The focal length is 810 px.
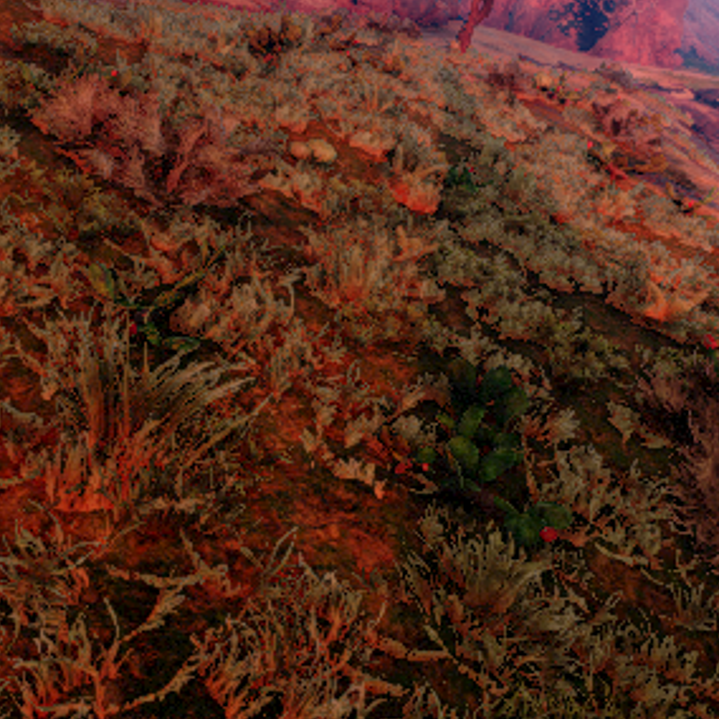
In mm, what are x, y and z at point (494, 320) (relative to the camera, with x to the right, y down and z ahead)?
(742, -234, 4644)

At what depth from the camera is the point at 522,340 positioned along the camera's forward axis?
4.71 meters

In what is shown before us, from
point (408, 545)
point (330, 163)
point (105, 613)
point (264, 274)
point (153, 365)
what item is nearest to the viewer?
point (105, 613)

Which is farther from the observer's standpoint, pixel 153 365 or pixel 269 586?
pixel 153 365

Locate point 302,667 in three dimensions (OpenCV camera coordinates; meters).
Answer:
(-0.17, 0.85, 2.29)

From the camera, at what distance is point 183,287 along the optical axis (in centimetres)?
350

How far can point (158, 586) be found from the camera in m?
2.26

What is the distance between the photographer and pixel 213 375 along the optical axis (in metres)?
2.75

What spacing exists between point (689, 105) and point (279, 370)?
35052 millimetres

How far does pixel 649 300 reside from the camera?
18.0ft

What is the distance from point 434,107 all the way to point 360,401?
613cm

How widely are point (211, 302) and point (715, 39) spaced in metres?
70.2

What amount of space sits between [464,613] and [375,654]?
1.03ft

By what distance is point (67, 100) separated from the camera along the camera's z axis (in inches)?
172

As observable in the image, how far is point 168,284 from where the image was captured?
12.6ft

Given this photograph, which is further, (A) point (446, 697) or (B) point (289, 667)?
(A) point (446, 697)

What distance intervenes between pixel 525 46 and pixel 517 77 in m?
23.6

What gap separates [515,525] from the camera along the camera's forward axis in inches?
116

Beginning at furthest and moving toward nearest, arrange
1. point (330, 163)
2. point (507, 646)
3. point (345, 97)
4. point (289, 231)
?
point (345, 97), point (330, 163), point (289, 231), point (507, 646)

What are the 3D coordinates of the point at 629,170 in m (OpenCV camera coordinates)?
(3.10, -2.23, 9.66)

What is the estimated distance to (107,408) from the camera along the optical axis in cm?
267

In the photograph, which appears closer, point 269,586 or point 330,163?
point 269,586

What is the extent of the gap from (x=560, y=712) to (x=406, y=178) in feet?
13.7
